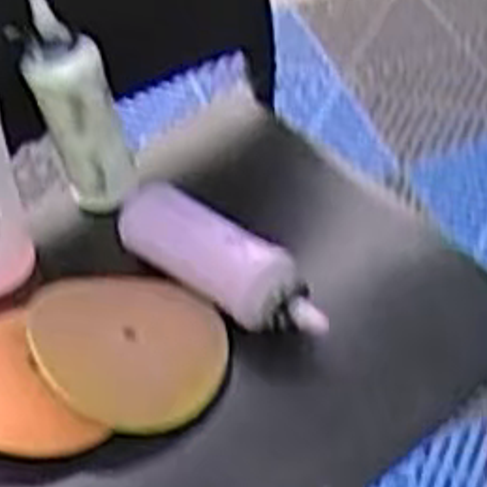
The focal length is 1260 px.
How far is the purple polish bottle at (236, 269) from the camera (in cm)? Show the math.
Endpoints: (130, 198), (328, 332)
True size ≈ 19.2 cm
Size in the image = √((328 − 130)² + (332 − 198)²) = 239 px
Distance from the camera = focal length × true size / size in the image = 1260 × 19.2 / 239 = 101.2 cm
